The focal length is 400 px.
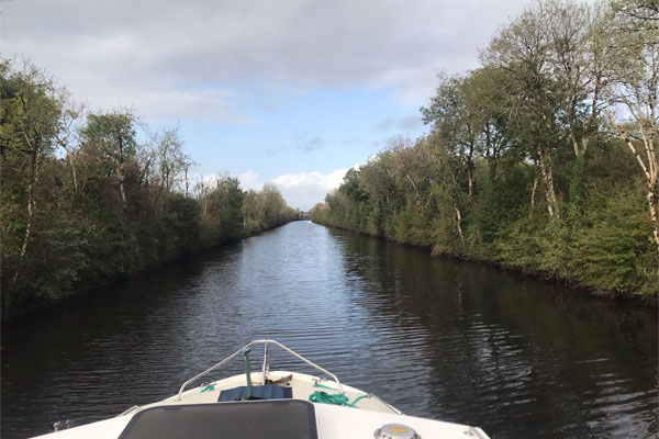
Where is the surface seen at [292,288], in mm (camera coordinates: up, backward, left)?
(-3409, -19938, 1827)

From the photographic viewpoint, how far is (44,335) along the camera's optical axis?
41.3 feet

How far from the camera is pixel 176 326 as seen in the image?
13.4m

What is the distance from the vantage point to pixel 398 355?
33.1 feet

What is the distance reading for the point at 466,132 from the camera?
28.1 metres

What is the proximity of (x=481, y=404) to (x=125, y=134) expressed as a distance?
2823 centimetres

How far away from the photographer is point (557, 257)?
17.6 metres

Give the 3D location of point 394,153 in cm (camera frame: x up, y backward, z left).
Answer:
(715, -4322, -704)

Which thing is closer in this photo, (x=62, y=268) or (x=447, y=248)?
(x=62, y=268)

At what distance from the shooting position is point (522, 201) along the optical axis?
25.5 m

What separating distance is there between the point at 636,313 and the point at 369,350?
939cm

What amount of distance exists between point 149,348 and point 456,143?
80.3 feet

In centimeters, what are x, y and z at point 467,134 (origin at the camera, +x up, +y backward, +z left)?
(597, -2816, -967)

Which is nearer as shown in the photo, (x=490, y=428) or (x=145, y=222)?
(x=490, y=428)

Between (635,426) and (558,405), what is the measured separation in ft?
3.70

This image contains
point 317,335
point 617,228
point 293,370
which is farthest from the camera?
point 617,228

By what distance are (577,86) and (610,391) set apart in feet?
53.1

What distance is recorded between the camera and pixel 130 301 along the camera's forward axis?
1798 cm

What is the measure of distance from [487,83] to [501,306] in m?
13.0

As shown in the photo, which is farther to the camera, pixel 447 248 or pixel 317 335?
pixel 447 248

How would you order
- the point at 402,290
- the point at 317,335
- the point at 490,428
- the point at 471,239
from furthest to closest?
1. the point at 471,239
2. the point at 402,290
3. the point at 317,335
4. the point at 490,428

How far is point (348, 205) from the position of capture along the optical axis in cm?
7706

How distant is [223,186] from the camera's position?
199 feet
